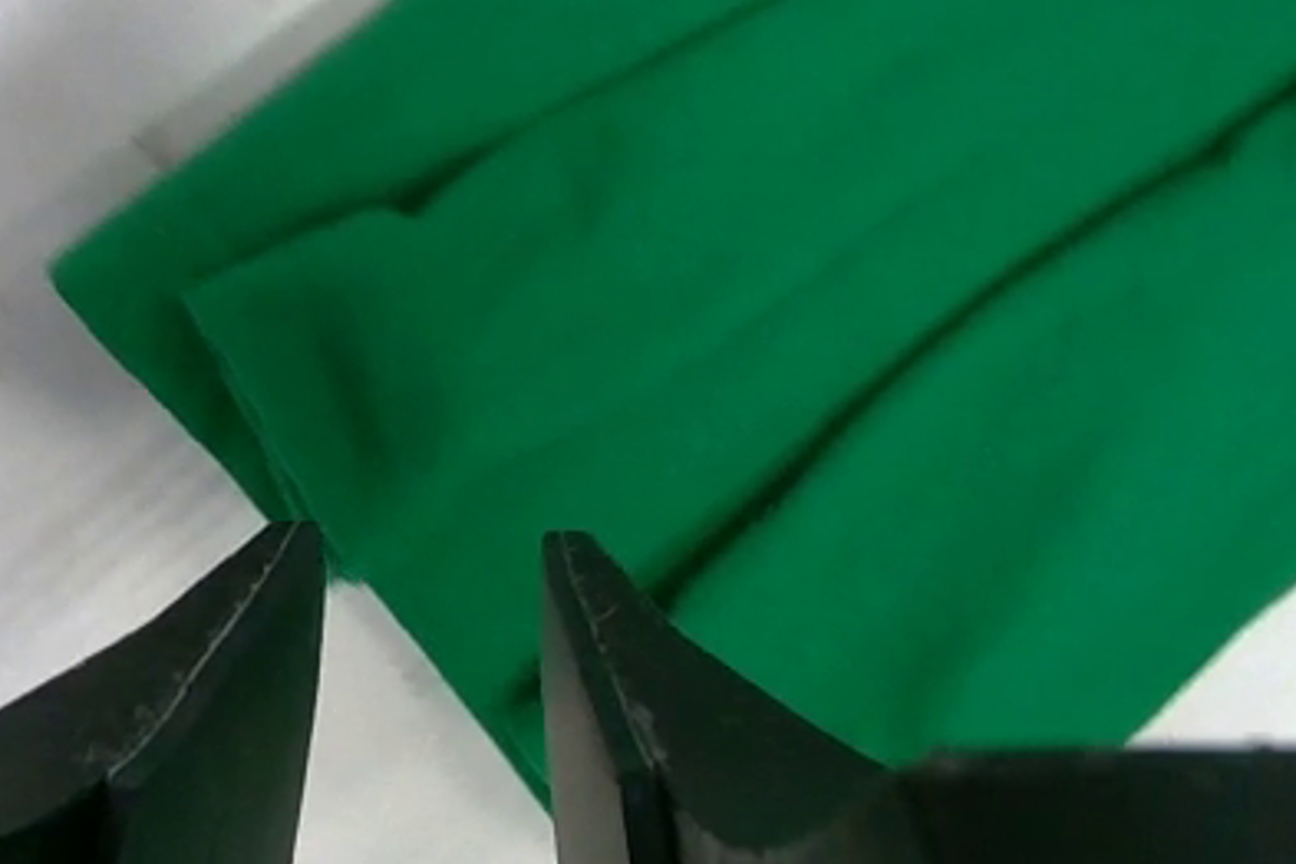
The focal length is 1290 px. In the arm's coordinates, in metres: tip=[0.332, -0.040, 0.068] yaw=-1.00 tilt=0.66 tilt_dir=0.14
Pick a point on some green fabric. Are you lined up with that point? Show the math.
Green fabric: at (948, 199)
Where the gripper would land if lowered straight down: (374, 475)
Gap right in the picture ≈ 0.100 m
Gap up in the picture ≈ 0.032 m
Picture right, in the arm's axes = (cos(yaw), sin(yaw)) = (cos(-1.00), sin(-1.00)) = (0.540, -0.841)
Picture up, in the arm's axes = (-sin(yaw), cos(yaw)) = (0.841, 0.540)
Move = gap right * picture right + gap up * picture up = 0.100 * (0.540, -0.841) + 0.032 * (0.841, 0.540) = (0.081, -0.067) m
New position = tip + move = (0.332, -0.040) + (0.081, -0.067) = (0.413, -0.107) m
Length of the move = sqrt(0.081^2 + (-0.067)^2) = 0.105 m
Lined up (within 0.02 m)? 0.105 >= 0.02, so no
